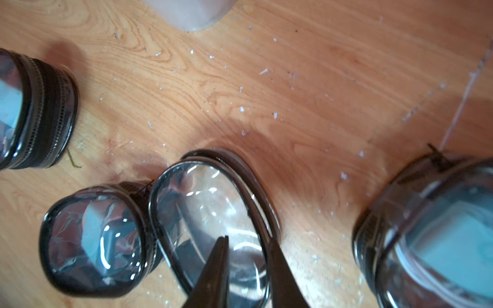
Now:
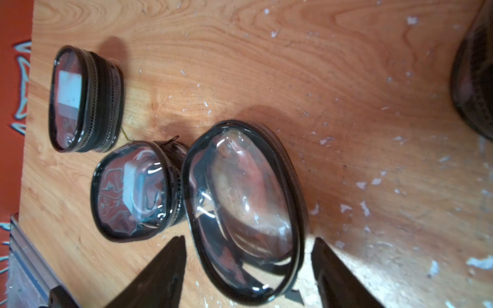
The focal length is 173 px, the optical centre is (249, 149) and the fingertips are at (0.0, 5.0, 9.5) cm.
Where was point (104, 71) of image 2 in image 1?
[53, 86]
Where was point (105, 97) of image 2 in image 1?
[53, 113]
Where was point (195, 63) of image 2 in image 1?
[164, 121]
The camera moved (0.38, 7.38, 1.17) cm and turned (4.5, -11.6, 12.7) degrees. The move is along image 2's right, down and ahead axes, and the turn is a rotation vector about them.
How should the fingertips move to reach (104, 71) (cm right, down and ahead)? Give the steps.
Match in image 1: (53, 86)
Lens distortion: small
With the camera's turn undone = (53, 86) rotated by (-4.5, 11.6, -12.7) degrees = (115, 143)
Parallax in y = 143 - 71 = 72 px
Pixels from centre = 143 - 149 = -6 px
Depth = (focal length × move down - pixels from centre × move ahead) / parallax = (173 × 7.38 - (-6) × 1.17) / 72 = (1276.74 - (-7.02)) / 72 = 1283.76 / 72 = 17.8 cm
Right of the camera ≈ -15.0 cm
Down from the camera ≈ -7.6 cm
Offset = (right, down, depth) - fingertips = (-15.0, -7.6, 17.8) - (0.0, 5.0, 9.5) = (-15.0, -12.6, 8.3) cm
If I closed now, would that point be between the fingertips? no
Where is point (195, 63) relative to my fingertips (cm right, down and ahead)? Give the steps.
Match in image 1: (164, 121)
Lens distortion: small
With the camera's turn undone = (164, 121) rotated by (-4.5, 11.6, -12.7) degrees = (202, 150)
Parallax in y = 150 - 63 = 87 px
Pixels from centre = 150 - 149 = 1 px
Depth = (focal length × move down - pixels from centre × move ahead) / parallax = (173 × 7.38 - 1 × 1.17) / 87 = (1276.74 - 1.17) / 87 = 1275.57 / 87 = 14.7 cm
Right of the camera ≈ -4.6 cm
Down from the camera ≈ -6.9 cm
Offset = (right, down, depth) - fingertips = (-4.6, -6.9, 14.7) - (0.0, 5.0, 9.5) = (-4.6, -11.9, 5.2) cm
If I closed now, would that point be between the fingertips? no
